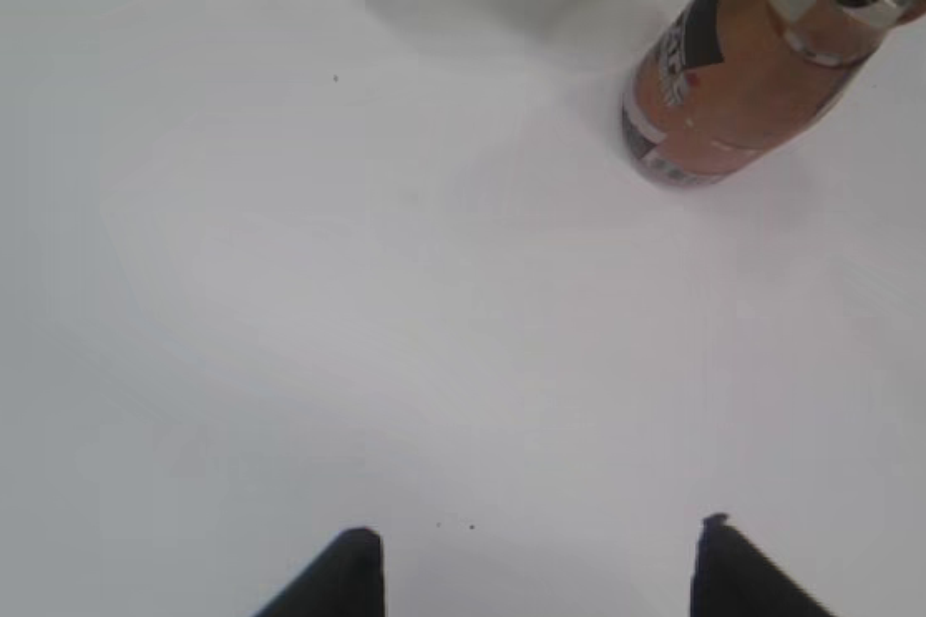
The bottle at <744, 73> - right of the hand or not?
yes

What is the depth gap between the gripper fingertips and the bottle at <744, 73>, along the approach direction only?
6.2in

